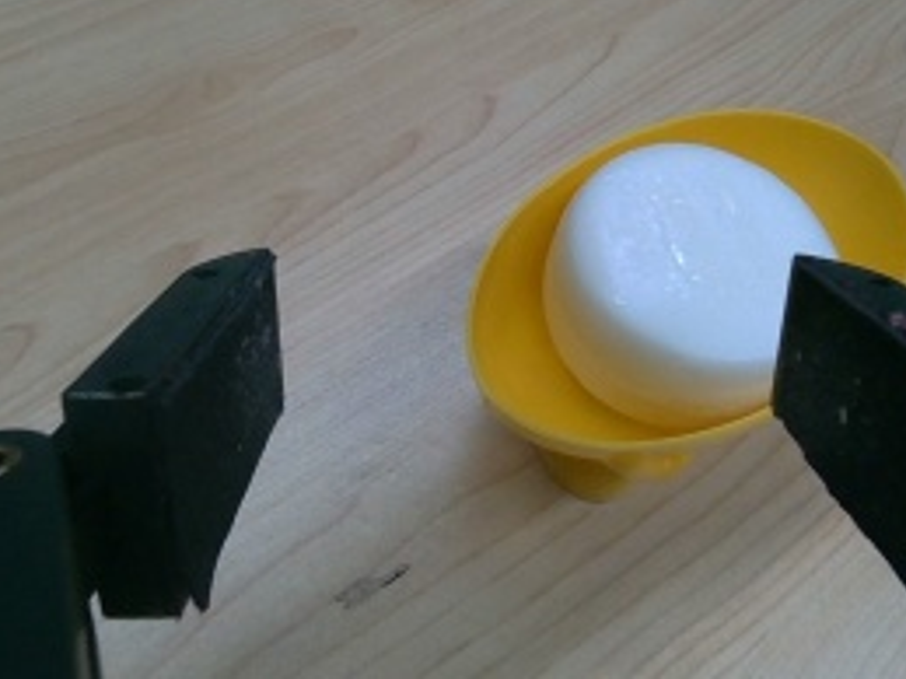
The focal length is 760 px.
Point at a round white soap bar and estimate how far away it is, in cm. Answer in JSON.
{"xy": [683, 232], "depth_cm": 16.9}
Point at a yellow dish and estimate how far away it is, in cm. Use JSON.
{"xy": [599, 449], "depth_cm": 14.9}
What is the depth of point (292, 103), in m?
0.268
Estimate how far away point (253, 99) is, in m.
0.268
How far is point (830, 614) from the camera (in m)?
0.186
